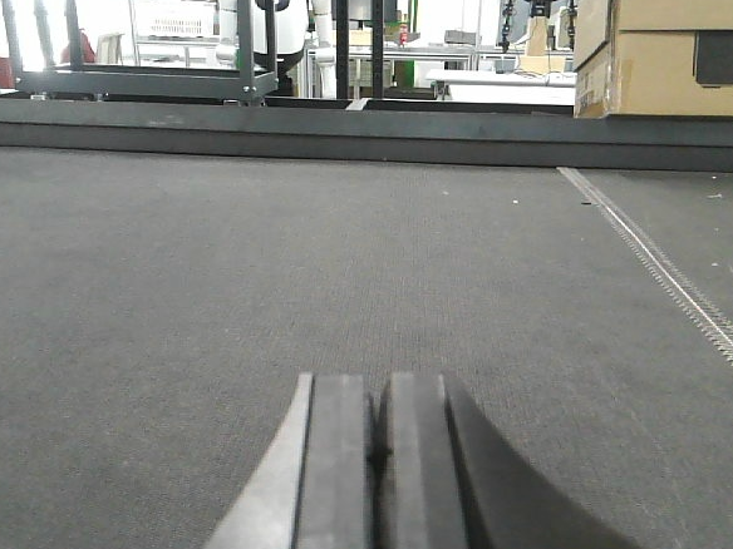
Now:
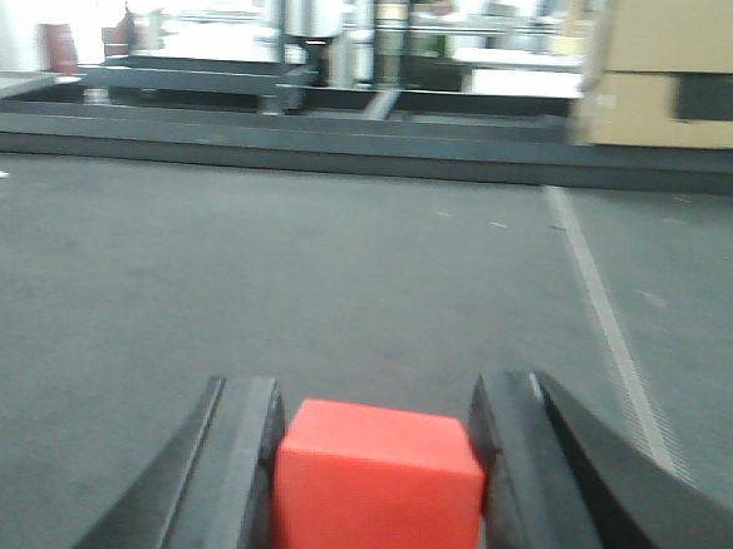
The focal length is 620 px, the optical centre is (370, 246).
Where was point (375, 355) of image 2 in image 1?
[395, 340]
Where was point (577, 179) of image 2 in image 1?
[594, 159]
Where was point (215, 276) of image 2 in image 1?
[168, 257]
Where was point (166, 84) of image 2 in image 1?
[116, 88]
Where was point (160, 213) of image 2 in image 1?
[99, 196]
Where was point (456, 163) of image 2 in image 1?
[453, 144]
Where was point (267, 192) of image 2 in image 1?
[234, 176]
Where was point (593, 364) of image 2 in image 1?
[691, 343]
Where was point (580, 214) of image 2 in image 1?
[608, 191]
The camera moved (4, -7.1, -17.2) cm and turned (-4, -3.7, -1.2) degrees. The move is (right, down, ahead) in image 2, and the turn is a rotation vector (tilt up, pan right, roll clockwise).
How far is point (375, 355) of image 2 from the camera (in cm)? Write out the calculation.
Match in image 1: (395, 340)
Lens distortion: small
With the camera's turn undone = (395, 340) rotated by (4, 3.7, 1.2) degrees = (433, 297)
Shift in x = 433 − 375 = 58 px
Pixels from centre = 433 − 370 = 63 px
Depth = (focal length × move right − pixels from centre × move ahead) / shift = (620 × 4 − 63 × (-17.2)) / 58 = (2480 − (-1083.6)) / 58 = 3563.6 / 58 = 61.4 cm
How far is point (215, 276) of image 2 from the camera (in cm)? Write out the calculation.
Match in image 1: (168, 257)
Lens distortion: small
With the camera's turn undone = (168, 257) rotated by (4, 3.7, 1.2) degrees = (211, 210)
Shift in y = 210 − 276 = -66 px
Pixels from centre = 210 − 246 = -36 px
Depth = (focal length × move down − pixels from centre × move ahead) / shift = (620 × (-7.1) − (-36) × (-17.2)) / (-66) = (-4402 − 619.2) / (-66) = -5021.2 / (-66) = 76.1 cm
